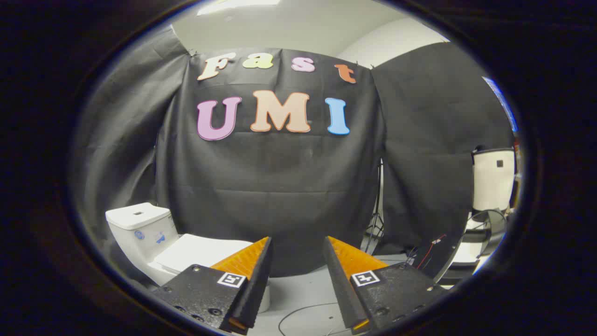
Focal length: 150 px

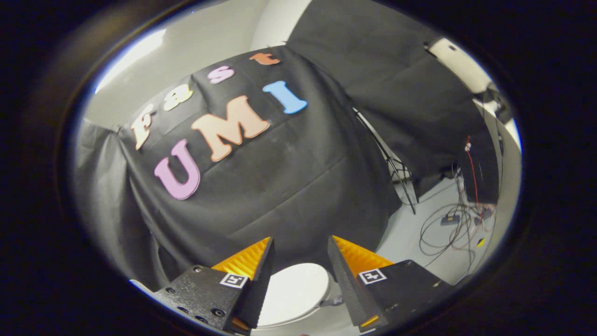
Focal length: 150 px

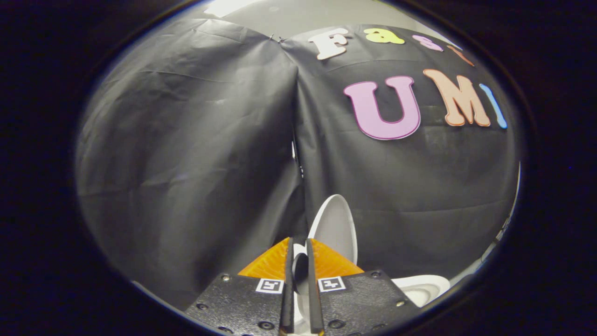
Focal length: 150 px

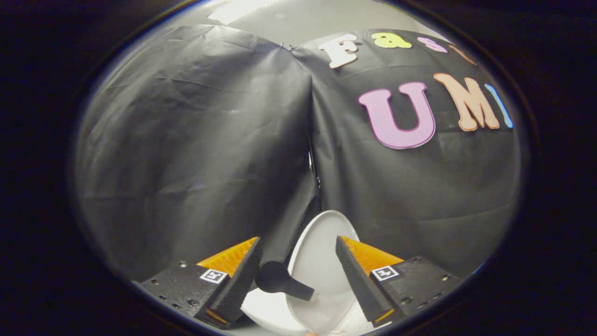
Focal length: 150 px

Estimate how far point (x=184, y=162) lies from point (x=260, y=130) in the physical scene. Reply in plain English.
Approximately 25.9 cm.

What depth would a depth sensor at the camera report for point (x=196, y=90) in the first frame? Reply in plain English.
Maybe 70.6 cm.

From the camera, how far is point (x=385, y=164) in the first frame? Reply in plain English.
The depth is 105.3 cm.

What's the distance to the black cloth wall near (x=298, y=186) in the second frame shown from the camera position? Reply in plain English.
About 66.4 cm from the camera.

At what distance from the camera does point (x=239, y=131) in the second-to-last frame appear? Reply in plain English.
I'd estimate 40.6 cm.

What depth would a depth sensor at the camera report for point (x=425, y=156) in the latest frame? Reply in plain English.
Maybe 38.5 cm.

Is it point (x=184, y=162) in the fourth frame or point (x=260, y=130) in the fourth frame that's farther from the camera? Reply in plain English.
Point (x=260, y=130) in the fourth frame lies farther out.

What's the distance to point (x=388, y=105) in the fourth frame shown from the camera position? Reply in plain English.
47.9 cm or so.

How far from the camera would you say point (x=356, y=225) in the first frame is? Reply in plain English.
The depth is 99.0 cm.

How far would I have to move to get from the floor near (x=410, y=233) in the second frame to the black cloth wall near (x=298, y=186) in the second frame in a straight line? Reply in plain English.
Best guess: 66.3 cm.

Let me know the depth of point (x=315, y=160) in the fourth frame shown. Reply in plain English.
Maybe 59.5 cm.

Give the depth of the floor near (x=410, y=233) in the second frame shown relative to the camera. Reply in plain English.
57.2 cm.

